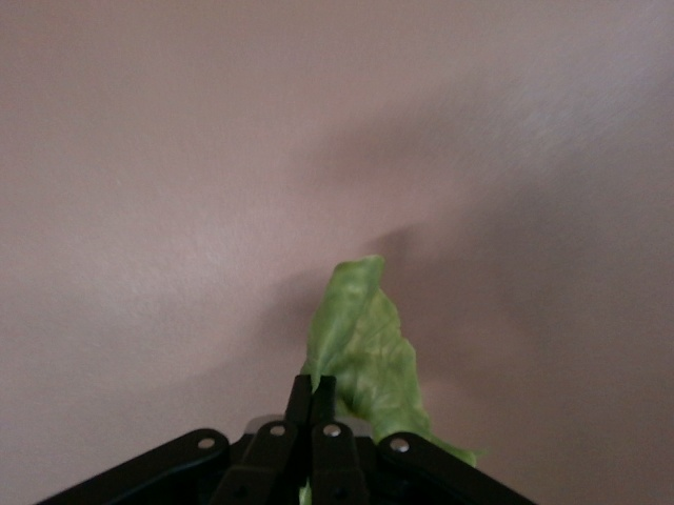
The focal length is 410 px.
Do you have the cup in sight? Nope
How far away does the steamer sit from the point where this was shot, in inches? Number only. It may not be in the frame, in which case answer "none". none
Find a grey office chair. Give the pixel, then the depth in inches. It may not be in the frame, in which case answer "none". none
